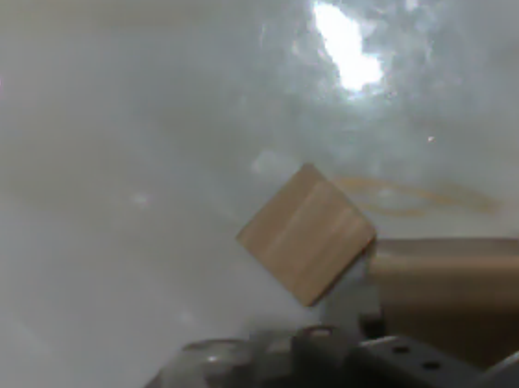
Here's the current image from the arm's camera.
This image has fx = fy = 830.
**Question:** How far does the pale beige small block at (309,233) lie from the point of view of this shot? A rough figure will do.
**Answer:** 24 cm.

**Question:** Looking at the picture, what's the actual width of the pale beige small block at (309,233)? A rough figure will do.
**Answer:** 3 cm.

